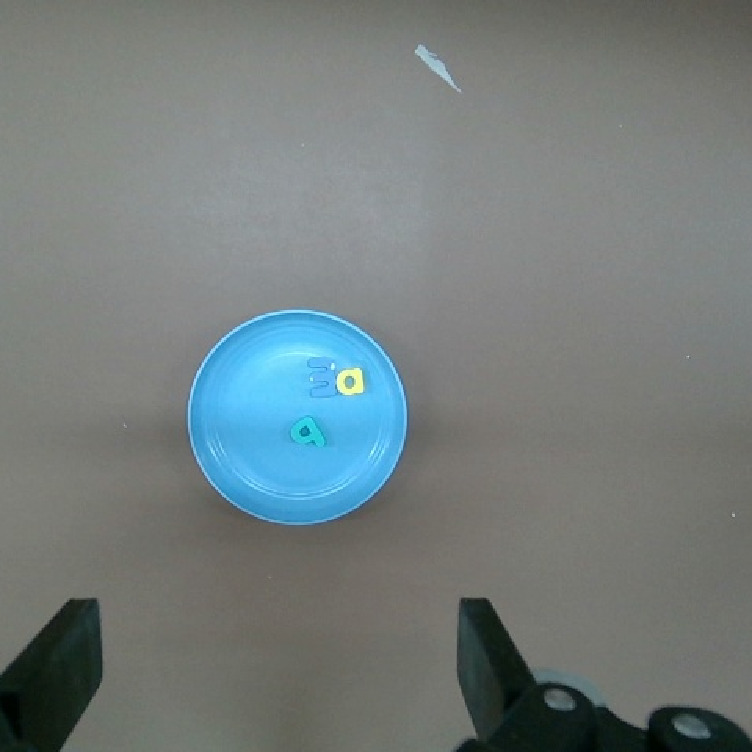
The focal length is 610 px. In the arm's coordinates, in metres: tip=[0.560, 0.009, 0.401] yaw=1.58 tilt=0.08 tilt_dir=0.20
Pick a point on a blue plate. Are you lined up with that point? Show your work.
Blue plate: at (295, 415)
Spot straight below the gripper: (302, 378)
Gap right in the image ≈ -0.007 m
Gap up in the image ≈ -0.036 m
Image right, in the arm's axes = (cos(yaw), sin(yaw)) = (cos(1.58), sin(1.58)) = (-0.009, 1.000)
Image up, in the arm's axes = (-sin(yaw), cos(yaw)) = (-1.000, -0.009)
Move = gap right · image right + gap up · image up = -0.007 · (-0.009, 1.000) + (-0.036) · (-1.000, -0.009) = (0.036, -0.007) m
Goal = tip + move = (0.560, 0.009) + (0.036, -0.007) = (0.596, 0.002) m
Distance to move = √(0.036² + (-0.007)²) = 0.037 m
Lined up (within 0.02 m)? 0.037 ≥ 0.02, so no
